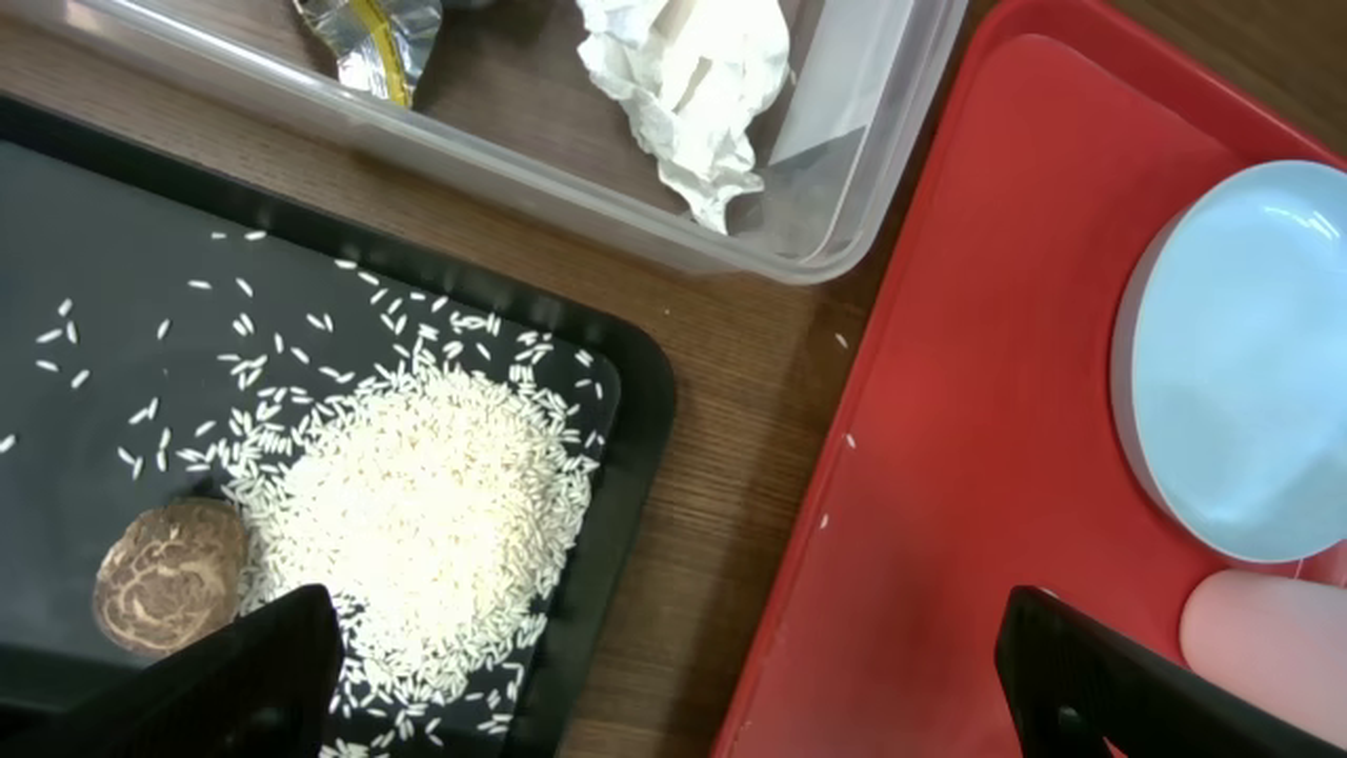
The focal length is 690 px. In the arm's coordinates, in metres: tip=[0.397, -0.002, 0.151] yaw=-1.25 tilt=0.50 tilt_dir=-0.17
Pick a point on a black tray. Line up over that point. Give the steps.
Black tray: at (72, 220)
Spot straight below the gripper: (564, 463)
Gap right in the image ≈ -0.150 m
Gap up in the image ≈ 0.078 m
Image right, in the arm's axes = (cos(yaw), sin(yaw)) = (cos(-1.25), sin(-1.25)) = (0.315, -0.949)
Image up, in the arm's axes = (-sin(yaw), cos(yaw)) = (0.949, 0.315)
Move = gap right × image right + gap up × image up = -0.150 × (0.315, -0.949) + 0.078 × (0.949, 0.315) = (0.027, 0.167) m
Target = tip + move = (0.397, -0.002) + (0.027, 0.167) = (0.424, 0.165) m
Distance to move = √(0.027² + 0.167²) = 0.169 m
Already lined up (within 0.02 m)? 0.169 ≥ 0.02, so no
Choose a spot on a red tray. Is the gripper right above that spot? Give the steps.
Red tray: at (979, 497)
Spot straight below the gripper: (564, 463)
Gap right in the image ≈ 0.180 m
Gap up in the image ≈ -0.020 m
Image right, in the arm's axes = (cos(yaw), sin(yaw)) = (cos(-1.25), sin(-1.25)) = (0.315, -0.949)
Image up, in the arm's axes = (-sin(yaw), cos(yaw)) = (0.949, 0.315)
Move = gap right × image right + gap up × image up = 0.180 × (0.315, -0.949) + (-0.020) × (0.949, 0.315) = (0.038, -0.177) m
Target = tip + move = (0.397, -0.002) + (0.038, -0.177) = (0.435, -0.179) m
Distance to move = √(0.038² + (-0.177)²) = 0.181 m
Lined up (within 0.02 m)? 0.181 ≥ 0.02, so no
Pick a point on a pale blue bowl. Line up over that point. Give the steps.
Pale blue bowl: at (1232, 316)
Spot straight below the gripper: (564, 463)
Gap right in the image ≈ 0.318 m
Gap up in the image ≈ 0.063 m
Image right, in the arm's axes = (cos(yaw), sin(yaw)) = (cos(-1.25), sin(-1.25)) = (0.315, -0.949)
Image up, in the arm's axes = (-sin(yaw), cos(yaw)) = (0.949, 0.315)
Move = gap right × image right + gap up × image up = 0.318 × (0.315, -0.949) + 0.063 × (0.949, 0.315) = (0.160, -0.282) m
Target = tip + move = (0.397, -0.002) + (0.160, -0.282) = (0.557, -0.284) m
Distance to move = √(0.160² + (-0.282)²) = 0.324 m
Already lined up (within 0.02 m)? 0.324 ≥ 0.02, so no
